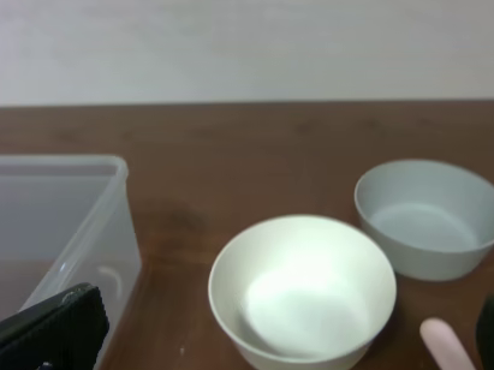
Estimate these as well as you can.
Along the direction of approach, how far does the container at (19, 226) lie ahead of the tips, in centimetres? 19.1 cm
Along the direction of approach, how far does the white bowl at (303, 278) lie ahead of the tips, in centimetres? 17.5 cm
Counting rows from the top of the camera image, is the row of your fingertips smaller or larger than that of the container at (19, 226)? larger
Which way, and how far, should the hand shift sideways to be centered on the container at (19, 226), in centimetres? 21.2 cm to the left
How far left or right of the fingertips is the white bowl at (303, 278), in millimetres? 13 mm to the right
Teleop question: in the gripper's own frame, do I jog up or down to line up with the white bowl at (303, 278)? down
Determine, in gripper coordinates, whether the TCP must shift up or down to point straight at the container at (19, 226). down
